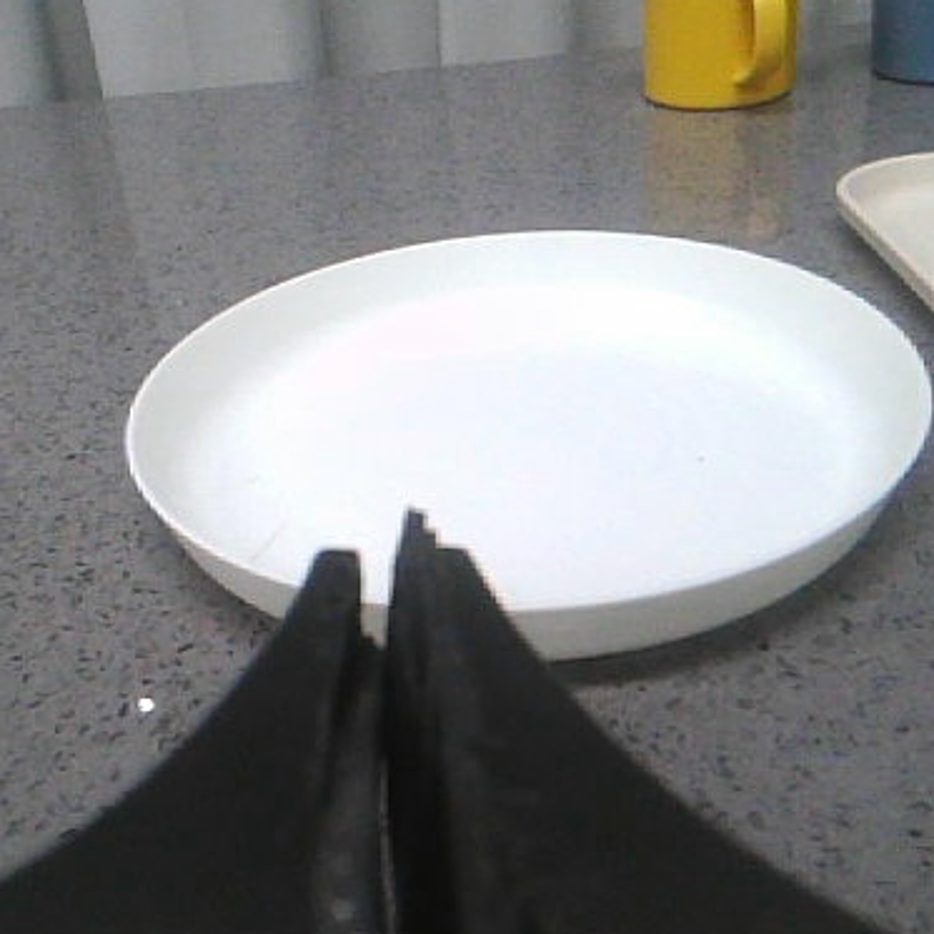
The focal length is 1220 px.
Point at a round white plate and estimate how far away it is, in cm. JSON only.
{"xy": [537, 414], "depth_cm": 31.4}
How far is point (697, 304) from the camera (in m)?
0.346
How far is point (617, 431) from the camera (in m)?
0.301
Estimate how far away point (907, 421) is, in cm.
26.1
